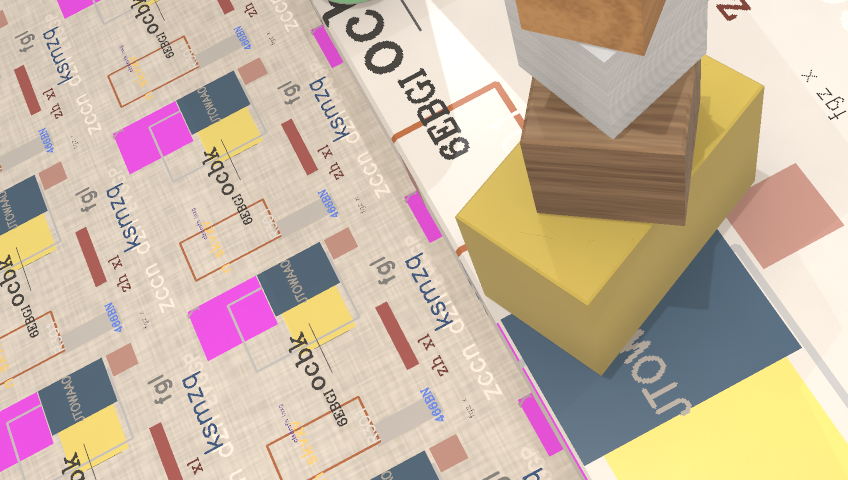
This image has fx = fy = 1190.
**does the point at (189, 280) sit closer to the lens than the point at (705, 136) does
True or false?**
false

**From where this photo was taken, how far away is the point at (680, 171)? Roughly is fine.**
15 in

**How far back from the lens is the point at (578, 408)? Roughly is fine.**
18 in

